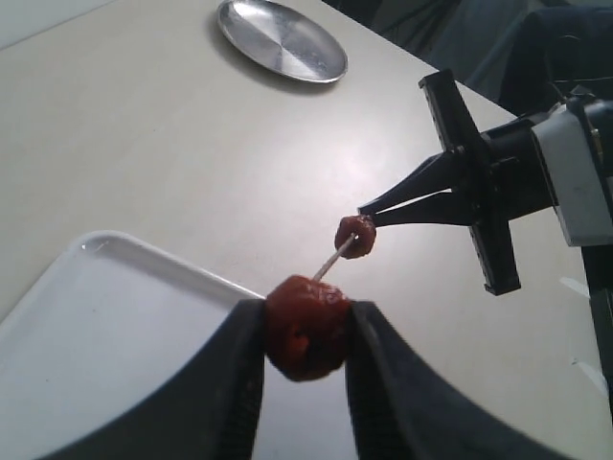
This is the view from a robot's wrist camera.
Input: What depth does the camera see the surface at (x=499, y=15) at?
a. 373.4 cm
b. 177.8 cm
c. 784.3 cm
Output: b
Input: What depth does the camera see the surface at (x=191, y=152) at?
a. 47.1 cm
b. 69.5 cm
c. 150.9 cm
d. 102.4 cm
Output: a
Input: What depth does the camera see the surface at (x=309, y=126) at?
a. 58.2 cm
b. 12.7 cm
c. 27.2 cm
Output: a
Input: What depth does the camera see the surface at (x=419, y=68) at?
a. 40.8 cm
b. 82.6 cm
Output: b
